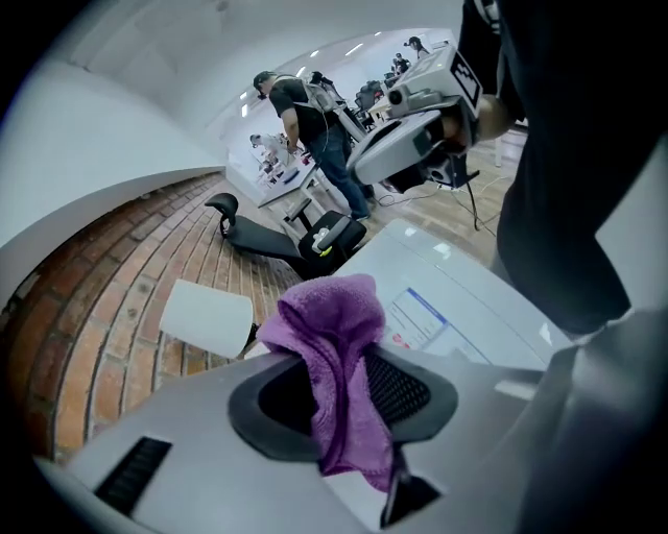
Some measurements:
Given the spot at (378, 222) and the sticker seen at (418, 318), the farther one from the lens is the spot at (378, 222).
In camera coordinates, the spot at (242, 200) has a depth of 172.8 cm.
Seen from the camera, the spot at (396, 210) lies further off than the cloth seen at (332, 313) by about 143.5 cm.
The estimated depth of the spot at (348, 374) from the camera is 8.2 cm.
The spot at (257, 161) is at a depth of 281.3 cm.
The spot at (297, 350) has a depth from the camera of 7.4 cm.
